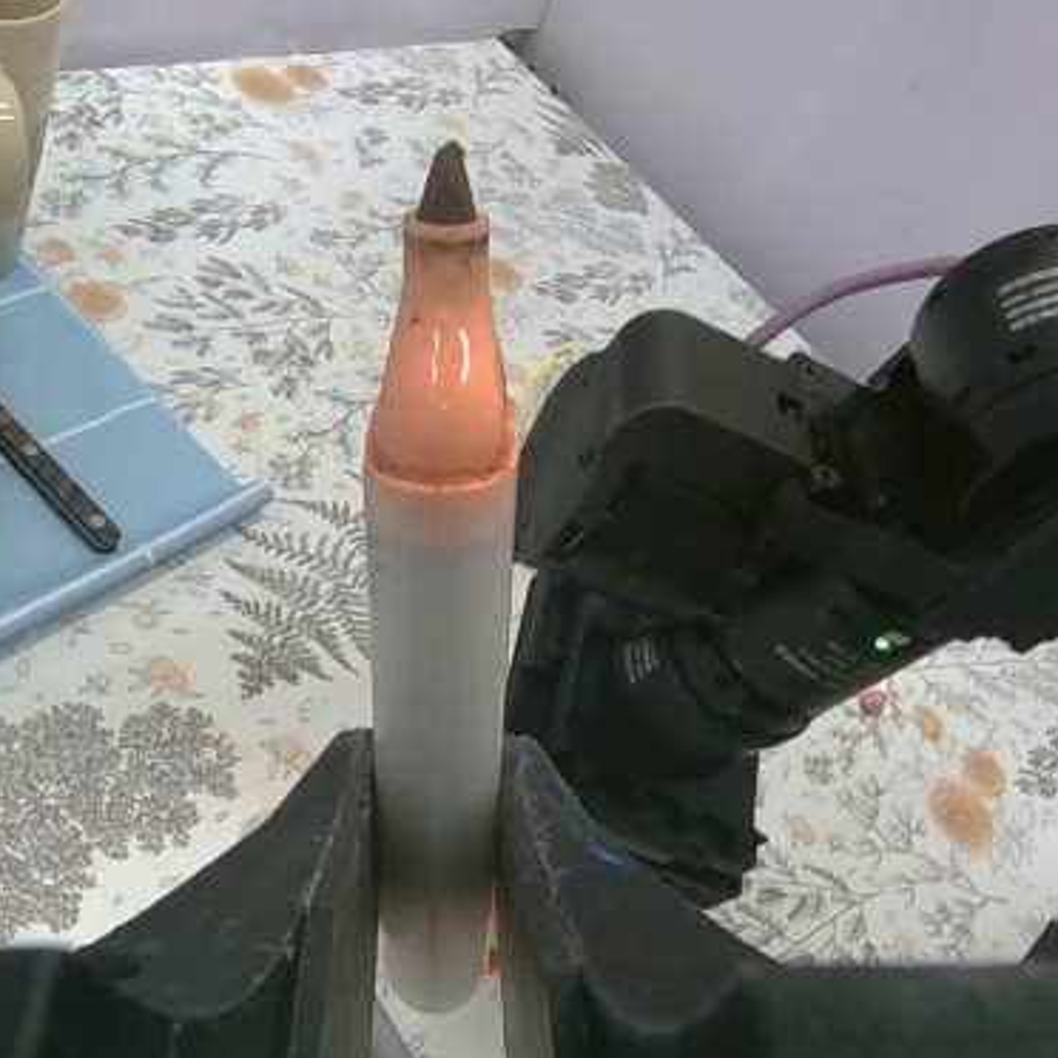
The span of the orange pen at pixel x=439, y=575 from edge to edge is 0.013 m.
